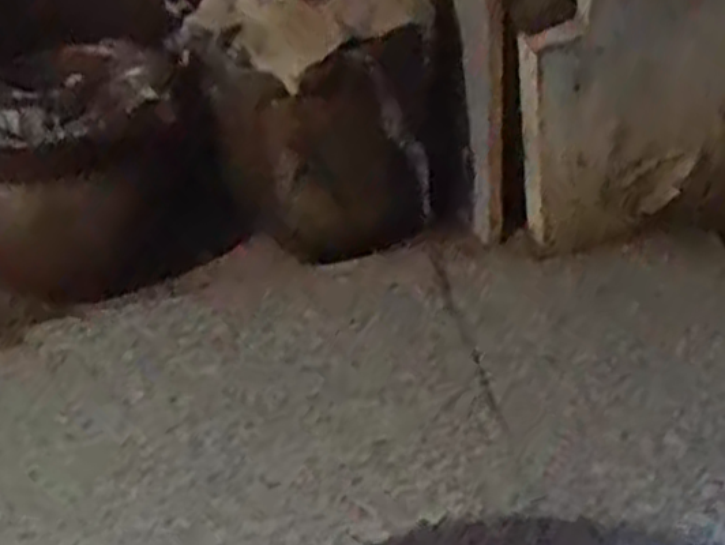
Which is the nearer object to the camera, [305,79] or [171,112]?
[305,79]

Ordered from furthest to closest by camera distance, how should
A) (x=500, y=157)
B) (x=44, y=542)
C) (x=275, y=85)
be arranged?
(x=500, y=157), (x=275, y=85), (x=44, y=542)

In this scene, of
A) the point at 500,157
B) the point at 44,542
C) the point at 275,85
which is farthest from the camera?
the point at 500,157

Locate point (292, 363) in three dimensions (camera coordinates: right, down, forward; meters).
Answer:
(-0.071, 0.092, 1.041)

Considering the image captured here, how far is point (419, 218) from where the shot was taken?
1175 millimetres

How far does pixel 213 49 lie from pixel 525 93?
0.331m

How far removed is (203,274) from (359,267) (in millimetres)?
183

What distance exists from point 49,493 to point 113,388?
0.471ft

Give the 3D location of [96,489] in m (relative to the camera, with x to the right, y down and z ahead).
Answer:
(-0.255, 0.209, 0.987)

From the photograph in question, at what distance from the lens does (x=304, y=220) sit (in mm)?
1167

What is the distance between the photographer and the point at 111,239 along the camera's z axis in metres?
1.202

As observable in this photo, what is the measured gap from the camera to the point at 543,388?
1009mm

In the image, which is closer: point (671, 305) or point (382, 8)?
point (382, 8)

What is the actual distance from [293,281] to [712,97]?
52.2 centimetres

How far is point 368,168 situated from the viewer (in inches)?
44.48

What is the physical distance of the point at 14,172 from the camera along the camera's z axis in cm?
116.0

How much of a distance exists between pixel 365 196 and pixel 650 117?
348mm

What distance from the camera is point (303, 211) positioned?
1.158 m

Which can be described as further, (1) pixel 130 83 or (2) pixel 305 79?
(1) pixel 130 83

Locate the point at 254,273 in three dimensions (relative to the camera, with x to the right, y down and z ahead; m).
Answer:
(-0.126, 0.001, 1.198)

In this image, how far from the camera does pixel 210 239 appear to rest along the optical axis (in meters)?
1.201

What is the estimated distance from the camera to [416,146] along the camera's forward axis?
1138 millimetres

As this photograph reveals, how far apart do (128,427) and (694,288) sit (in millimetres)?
644
